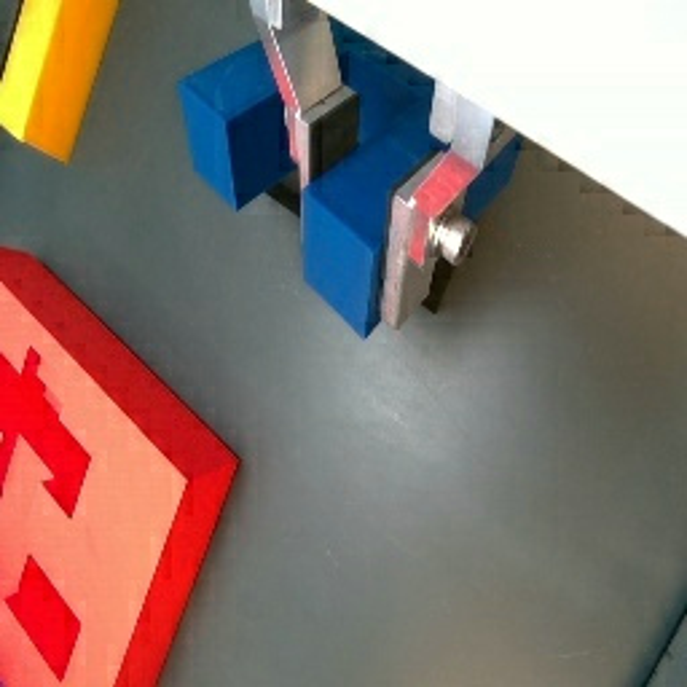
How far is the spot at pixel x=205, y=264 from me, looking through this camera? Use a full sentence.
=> Looking through the camera, the spot at pixel x=205, y=264 is about 28.2 cm away.
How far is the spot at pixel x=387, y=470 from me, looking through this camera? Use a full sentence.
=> Looking through the camera, the spot at pixel x=387, y=470 is about 23.6 cm away.
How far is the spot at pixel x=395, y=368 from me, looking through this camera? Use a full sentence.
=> Looking through the camera, the spot at pixel x=395, y=368 is about 23.6 cm away.
